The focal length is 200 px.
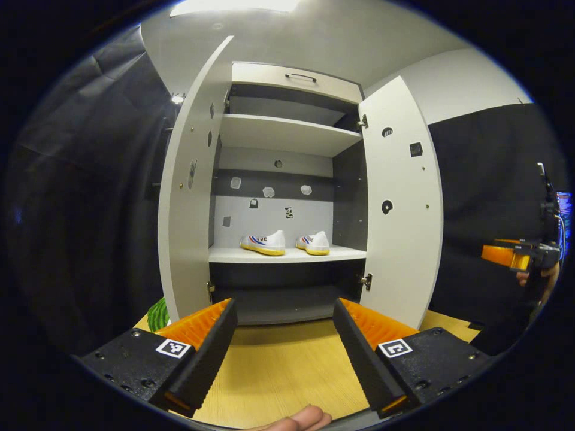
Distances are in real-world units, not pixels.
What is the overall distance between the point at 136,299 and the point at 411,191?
1.09m

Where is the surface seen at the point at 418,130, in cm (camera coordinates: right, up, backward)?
(30.6, 22.6, -32.7)

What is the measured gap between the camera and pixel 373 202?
51.3 cm

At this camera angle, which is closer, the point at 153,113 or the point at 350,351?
the point at 350,351

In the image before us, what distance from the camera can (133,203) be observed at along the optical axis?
25.72 inches

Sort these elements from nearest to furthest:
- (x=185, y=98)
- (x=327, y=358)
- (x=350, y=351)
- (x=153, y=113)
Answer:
(x=350, y=351)
(x=185, y=98)
(x=327, y=358)
(x=153, y=113)

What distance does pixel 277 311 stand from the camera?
478mm

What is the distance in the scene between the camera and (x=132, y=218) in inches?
25.06

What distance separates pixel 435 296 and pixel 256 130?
1529 millimetres

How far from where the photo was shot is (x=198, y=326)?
0.295 feet

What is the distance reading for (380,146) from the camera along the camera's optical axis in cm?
47.8

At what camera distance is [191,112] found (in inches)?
7.80

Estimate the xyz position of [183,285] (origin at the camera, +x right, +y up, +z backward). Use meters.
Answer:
(-0.141, -0.107, -0.216)

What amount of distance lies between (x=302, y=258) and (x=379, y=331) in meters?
0.39

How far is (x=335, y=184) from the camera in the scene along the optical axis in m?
0.77

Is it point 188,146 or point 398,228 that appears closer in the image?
point 188,146

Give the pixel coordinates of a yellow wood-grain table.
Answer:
(280,365)

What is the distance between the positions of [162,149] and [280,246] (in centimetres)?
91.8
